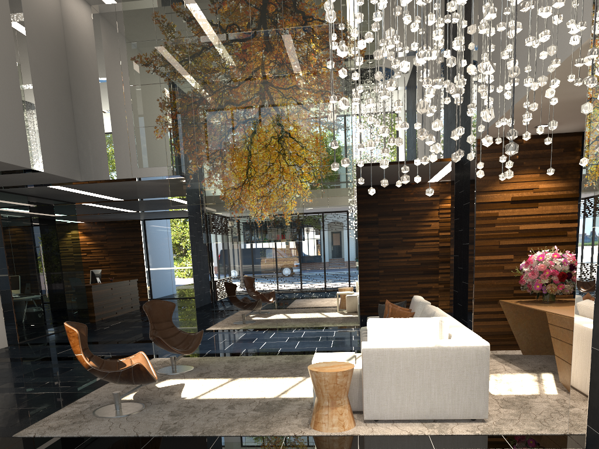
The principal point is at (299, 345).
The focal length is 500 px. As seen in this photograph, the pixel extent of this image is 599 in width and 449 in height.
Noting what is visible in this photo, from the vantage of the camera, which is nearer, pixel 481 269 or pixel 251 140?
pixel 481 269

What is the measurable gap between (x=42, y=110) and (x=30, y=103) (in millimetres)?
288

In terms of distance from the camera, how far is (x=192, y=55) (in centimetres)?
709

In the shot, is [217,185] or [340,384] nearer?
[340,384]

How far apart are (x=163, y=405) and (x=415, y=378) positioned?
8.30 feet

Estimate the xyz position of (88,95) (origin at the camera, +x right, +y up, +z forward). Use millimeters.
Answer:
(-3443, 4094, 8235)

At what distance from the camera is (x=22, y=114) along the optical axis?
7.02m

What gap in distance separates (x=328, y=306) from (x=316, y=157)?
2.42m

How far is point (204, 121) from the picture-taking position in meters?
7.24

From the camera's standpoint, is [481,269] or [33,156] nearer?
[481,269]

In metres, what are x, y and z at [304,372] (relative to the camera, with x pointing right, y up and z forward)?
(0.06, -0.33, 6.20)

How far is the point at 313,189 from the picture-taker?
23.8 ft

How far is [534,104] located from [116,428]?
3919 mm

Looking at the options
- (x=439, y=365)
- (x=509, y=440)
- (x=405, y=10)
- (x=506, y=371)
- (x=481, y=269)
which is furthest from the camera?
(x=481, y=269)

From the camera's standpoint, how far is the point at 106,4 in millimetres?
7946

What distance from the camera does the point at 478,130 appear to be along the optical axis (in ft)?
8.68

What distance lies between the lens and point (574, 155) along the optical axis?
6.40 m

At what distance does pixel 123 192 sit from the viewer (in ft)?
33.4

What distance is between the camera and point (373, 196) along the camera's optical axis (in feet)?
35.6

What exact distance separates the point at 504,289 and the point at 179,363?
455 centimetres

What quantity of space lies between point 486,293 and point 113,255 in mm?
14391

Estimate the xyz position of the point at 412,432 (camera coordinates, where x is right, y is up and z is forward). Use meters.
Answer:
(0.91, -0.70, 4.06)

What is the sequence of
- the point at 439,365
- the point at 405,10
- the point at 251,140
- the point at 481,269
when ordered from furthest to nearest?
the point at 251,140 → the point at 481,269 → the point at 439,365 → the point at 405,10
